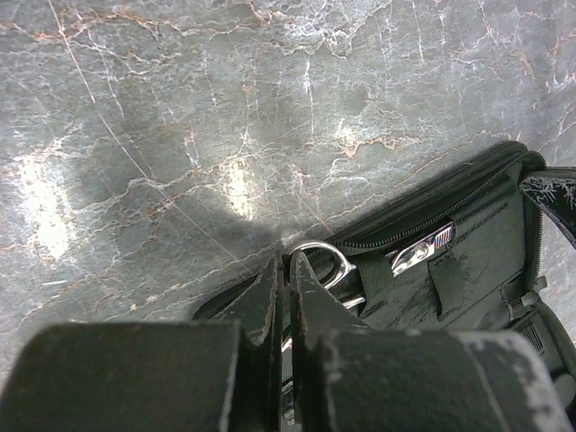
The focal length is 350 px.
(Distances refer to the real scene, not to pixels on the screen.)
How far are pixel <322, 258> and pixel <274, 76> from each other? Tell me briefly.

Just about 8.1 centimeters.

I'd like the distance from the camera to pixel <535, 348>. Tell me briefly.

Roughly 26.4 centimeters.

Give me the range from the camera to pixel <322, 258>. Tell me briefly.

Somewhere near 16.3 centimeters.

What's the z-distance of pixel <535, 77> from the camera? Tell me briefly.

I'd estimate 20.6 centimeters.

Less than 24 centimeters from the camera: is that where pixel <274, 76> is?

yes

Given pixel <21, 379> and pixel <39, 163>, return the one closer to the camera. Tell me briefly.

It looks like pixel <21, 379> is nearer.

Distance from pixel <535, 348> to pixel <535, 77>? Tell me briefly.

approx 19.5 centimeters

